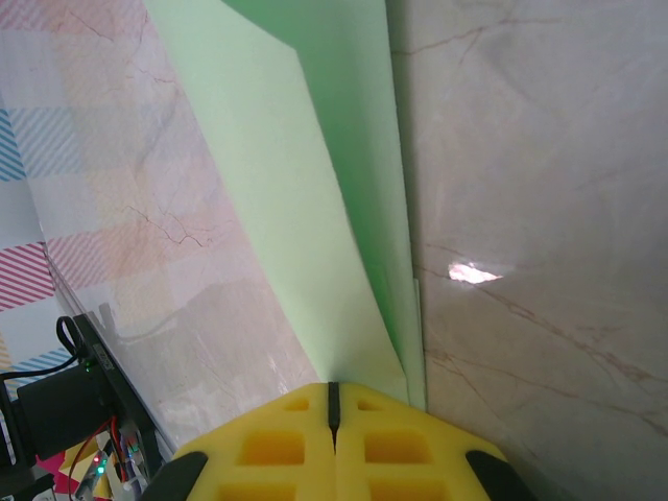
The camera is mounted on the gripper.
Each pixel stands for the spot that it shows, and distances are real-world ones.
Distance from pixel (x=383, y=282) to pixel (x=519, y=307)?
2.4 cm

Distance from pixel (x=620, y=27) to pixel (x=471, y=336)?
4.3 cm

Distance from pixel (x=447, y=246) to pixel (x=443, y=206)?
0.6 cm

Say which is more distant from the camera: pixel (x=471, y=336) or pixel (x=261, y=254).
Pixel (x=261, y=254)

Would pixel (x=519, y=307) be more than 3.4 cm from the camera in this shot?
Yep

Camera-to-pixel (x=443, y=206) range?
6.2 cm

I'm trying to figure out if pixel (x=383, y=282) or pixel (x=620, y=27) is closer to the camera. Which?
Pixel (x=620, y=27)

